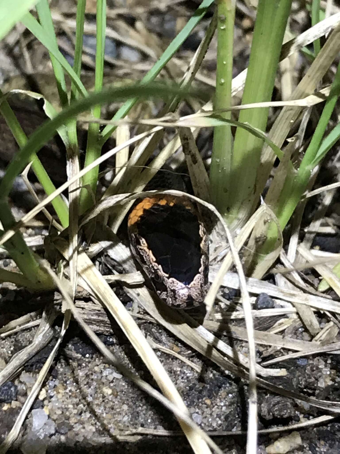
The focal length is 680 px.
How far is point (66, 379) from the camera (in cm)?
11.3
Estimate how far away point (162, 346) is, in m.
0.114
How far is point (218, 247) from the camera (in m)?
0.117
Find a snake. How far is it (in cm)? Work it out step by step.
Pixel: (171, 248)
Edges: (153, 196), (191, 308)
Size in pixels = sqrt((191 - 153)^2 + (308 - 196)^2) = 118 px
Actual size: about 1.9 cm
Depth = focal length * actual size / size in pixels = 680 * 1.9 / 118 = 10.9 cm
